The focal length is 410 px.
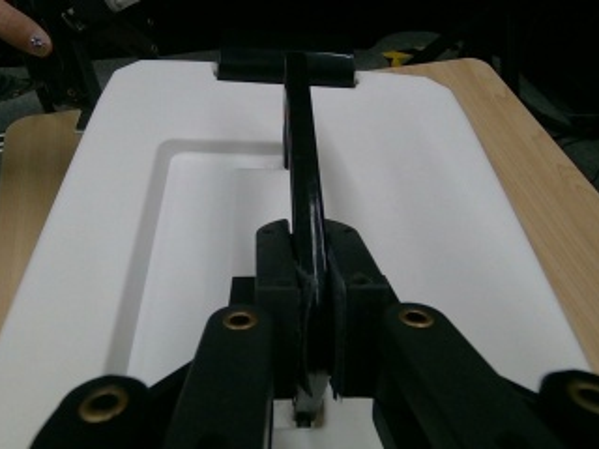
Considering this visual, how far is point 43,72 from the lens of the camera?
284 mm

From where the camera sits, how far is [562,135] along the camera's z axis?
4.803 ft

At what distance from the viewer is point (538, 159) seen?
46.5cm

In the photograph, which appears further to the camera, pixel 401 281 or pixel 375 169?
pixel 375 169

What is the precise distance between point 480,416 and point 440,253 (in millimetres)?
147

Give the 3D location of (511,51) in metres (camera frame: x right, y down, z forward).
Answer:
(0.654, -0.536, 1.301)

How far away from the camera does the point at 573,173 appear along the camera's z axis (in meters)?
0.460

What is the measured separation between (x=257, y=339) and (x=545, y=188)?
46.3 centimetres

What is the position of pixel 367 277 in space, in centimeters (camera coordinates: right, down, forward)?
(1.3, 1.0, 7.9)

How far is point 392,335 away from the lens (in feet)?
0.227

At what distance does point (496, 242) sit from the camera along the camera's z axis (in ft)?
0.644

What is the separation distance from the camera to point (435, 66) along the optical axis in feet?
1.788

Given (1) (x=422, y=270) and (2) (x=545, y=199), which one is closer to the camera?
(1) (x=422, y=270)

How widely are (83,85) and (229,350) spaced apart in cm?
29.4

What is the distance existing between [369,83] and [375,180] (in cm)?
7.0

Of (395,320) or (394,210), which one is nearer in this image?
(395,320)

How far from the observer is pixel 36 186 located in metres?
0.388

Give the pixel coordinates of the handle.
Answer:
[304,169]
